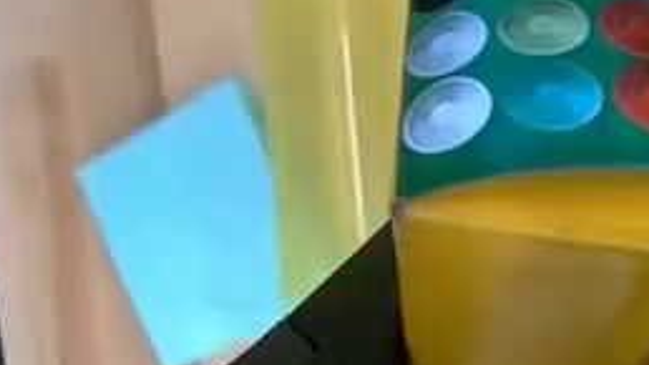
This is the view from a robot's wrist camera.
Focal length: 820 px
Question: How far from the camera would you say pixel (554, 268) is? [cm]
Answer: Around 6.6 cm

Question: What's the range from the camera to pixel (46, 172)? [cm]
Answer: Around 31.2 cm

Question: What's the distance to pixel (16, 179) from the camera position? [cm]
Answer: Around 32.0 cm

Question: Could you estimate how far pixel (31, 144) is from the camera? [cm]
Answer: Around 31.3 cm

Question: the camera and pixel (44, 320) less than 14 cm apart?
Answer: No

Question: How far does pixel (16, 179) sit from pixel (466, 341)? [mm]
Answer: Around 277 mm

